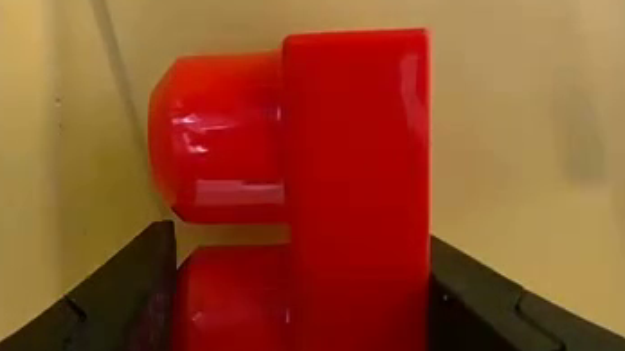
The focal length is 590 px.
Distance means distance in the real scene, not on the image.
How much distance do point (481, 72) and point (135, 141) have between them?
6.8cm

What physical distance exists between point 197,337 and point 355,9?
6.6 centimetres

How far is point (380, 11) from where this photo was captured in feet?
0.372

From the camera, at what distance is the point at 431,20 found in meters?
0.115

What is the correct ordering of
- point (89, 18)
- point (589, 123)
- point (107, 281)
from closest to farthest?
point (107, 281), point (89, 18), point (589, 123)

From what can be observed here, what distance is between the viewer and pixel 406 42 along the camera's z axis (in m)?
0.082

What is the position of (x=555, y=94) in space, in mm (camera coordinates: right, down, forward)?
(47, -16, 123)

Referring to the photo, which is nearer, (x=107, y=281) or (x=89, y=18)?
(x=107, y=281)

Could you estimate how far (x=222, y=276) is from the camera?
0.096 meters

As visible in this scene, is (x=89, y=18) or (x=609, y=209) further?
(x=609, y=209)

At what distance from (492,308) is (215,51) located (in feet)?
0.217

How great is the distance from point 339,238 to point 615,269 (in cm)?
7.8

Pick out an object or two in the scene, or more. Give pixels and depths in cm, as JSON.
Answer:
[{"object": "stud", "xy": [233, 328], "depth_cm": 9.2}, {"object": "red two-stud block", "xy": [316, 247], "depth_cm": 8.6}]

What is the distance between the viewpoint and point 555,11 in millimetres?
119

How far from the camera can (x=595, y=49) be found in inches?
4.81

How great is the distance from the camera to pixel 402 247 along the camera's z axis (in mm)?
84

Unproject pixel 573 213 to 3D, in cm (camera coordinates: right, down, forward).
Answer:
(5.3, 0.8, 13.0)

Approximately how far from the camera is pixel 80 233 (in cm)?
10.9
